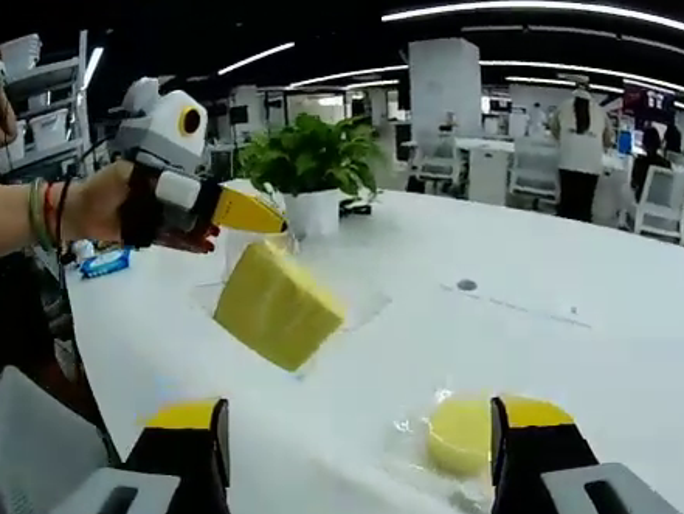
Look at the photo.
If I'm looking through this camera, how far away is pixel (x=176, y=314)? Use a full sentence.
The camera is separated from pixel (x=176, y=314) by 578 mm.

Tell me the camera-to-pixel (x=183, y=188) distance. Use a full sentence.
The distance between the lens and pixel (x=183, y=188) is 213 mm.

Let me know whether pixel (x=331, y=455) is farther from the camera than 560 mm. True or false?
False.

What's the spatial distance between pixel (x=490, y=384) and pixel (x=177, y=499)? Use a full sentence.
The direct distance between pixel (x=490, y=384) and pixel (x=177, y=499) works out to 395 mm.

